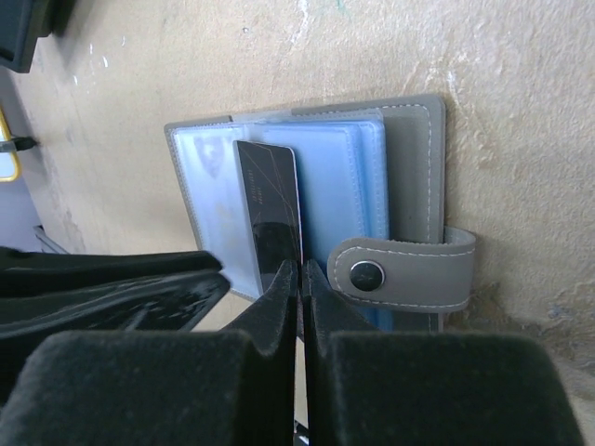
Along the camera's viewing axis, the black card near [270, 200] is 15.3 cm out.
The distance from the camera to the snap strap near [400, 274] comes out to 10.2 cm.
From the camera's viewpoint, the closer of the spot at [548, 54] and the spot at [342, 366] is the spot at [342, 366].
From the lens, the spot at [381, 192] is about 11.2 cm away.
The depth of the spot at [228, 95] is 17.0 cm.
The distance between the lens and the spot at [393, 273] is 10.2 cm.
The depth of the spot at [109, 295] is 13.9 cm.
